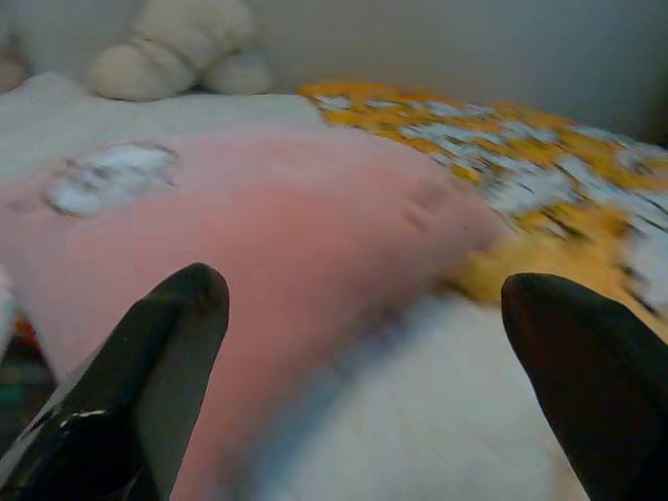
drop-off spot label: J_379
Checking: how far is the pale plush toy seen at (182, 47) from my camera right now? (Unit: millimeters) The pale plush toy seen at (182, 47) sits about 992 mm away.
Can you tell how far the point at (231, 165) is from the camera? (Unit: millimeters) I'd say 293 mm.
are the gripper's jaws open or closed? they're open, with a wide gap between them.
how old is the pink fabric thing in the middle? can't tell from the photo
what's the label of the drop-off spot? the drop-off spot is labelled J_379.
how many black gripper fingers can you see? two
